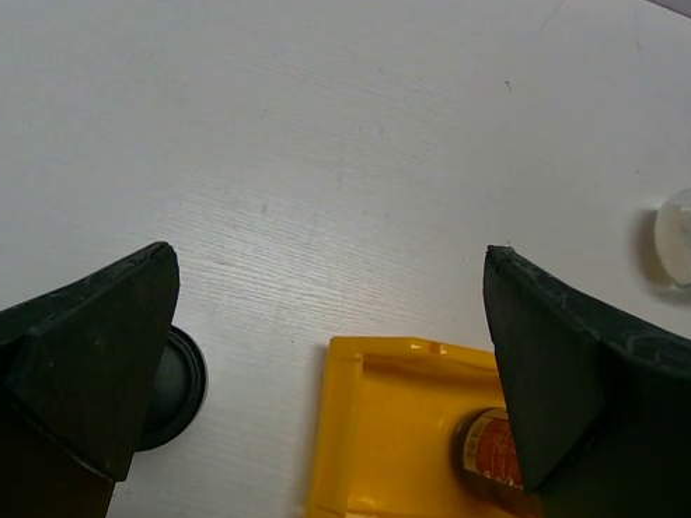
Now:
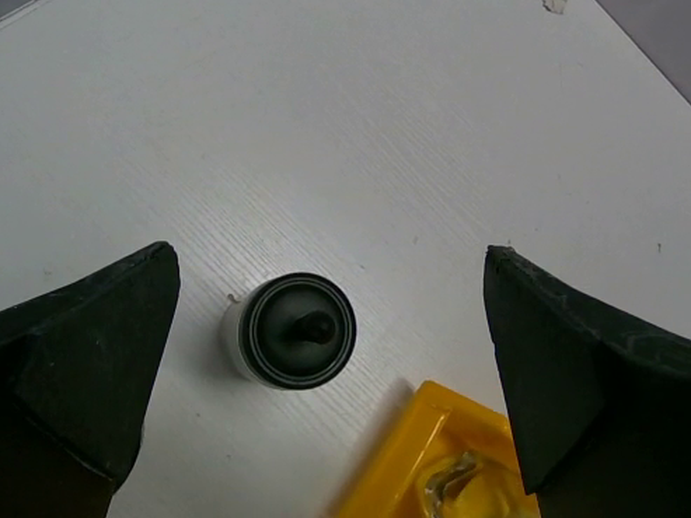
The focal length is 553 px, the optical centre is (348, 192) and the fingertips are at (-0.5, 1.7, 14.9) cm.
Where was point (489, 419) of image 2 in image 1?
[394, 348]
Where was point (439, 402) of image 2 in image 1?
[349, 354]
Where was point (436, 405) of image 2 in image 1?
[348, 357]
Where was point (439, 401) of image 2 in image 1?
[349, 353]
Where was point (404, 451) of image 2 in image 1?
[338, 411]
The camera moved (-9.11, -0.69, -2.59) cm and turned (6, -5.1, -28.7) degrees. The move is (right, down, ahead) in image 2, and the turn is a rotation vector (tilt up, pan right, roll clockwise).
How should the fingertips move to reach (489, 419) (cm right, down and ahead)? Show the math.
In image 1: (394, 348)
Lens distortion: small
With the camera's turn undone = (394, 348) rotated by (-6, 5.1, 28.7) degrees = (346, 427)
Parallax in x = 346 - 489 = -143 px
Pixels from centre = 346 - 348 = -2 px
Depth = (focal length * move right - pixels from centre * move ahead) / parallax = (553 * (-9.11) - (-2) * (-2.59)) / (-143) = (-5037.83 - 5.18) / (-143) = -5043.01 / (-143) = 35.3 cm
Right of the camera = (x - centre x) * depth / focal length = (489 - 348) * 35.3 / 553 = 9.0 cm
Down from the camera = (y - centre y) * depth / focal length = (419 - 192) * 35.3 / 553 = 14.5 cm
Offset = (right, down, depth) - fingertips = (9.0, 14.5, 35.3) - (-0.5, 1.7, 14.9) = (9.5, 12.8, 20.4) cm
Between the fingers? no
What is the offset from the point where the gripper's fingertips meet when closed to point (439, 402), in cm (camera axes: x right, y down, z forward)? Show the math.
In image 1: (349, 354)
Lens distortion: small
With the camera's turn undone = (349, 354) rotated by (-6, 5.1, 28.7) degrees = (302, 408)
Parallax in x = 302 - 439 = -137 px
Pixels from centre = 302 - 348 = -46 px
Depth = (focal length * move right - pixels from centre * move ahead) / parallax = (553 * (-9.11) - (-46) * (-2.59)) / (-137) = (-5037.83 - 119.14) / (-137) = -5156.97 / (-137) = 37.6 cm
Right of the camera = (x - centre x) * depth / focal length = (439 - 348) * 37.6 / 553 = 6.2 cm
Down from the camera = (y - centre y) * depth / focal length = (402 - 192) * 37.6 / 553 = 14.3 cm
Offset = (right, down, depth) - fingertips = (6.2, 14.3, 37.6) - (-0.5, 1.7, 14.9) = (6.7, 12.6, 22.7) cm
Between the fingers? no
